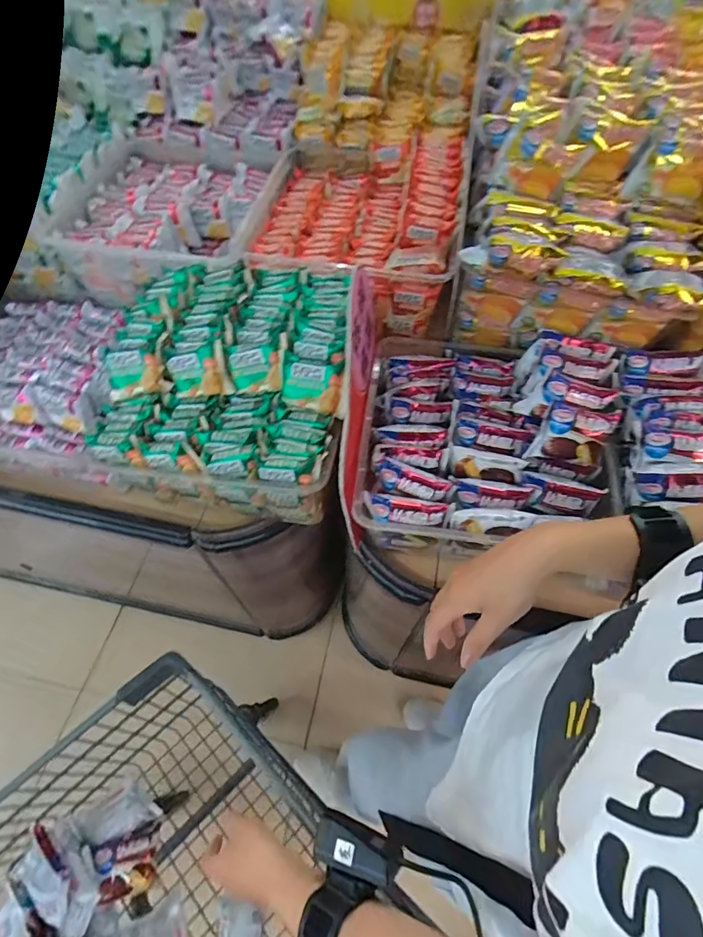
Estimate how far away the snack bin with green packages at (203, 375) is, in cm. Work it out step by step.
Edges: (101, 377), (345, 377)
True size ≈ 31.5 cm
Size in pixels = 345 − 101 = 244 px
Focal length ≈ 450 px
Distance = focal length × true size / size in pixels = 450 × 31.5 / 244 = 58.1 cm
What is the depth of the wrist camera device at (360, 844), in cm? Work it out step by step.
Edges: (316, 830), (397, 869)
True size ≈ 7.4 cm
Size in pixels = √((397 − 316)² + (869 − 830)²) = 90 px
Distance = focal length × true size / size in pixels = 450 × 7.4 / 90 = 37.0 cm
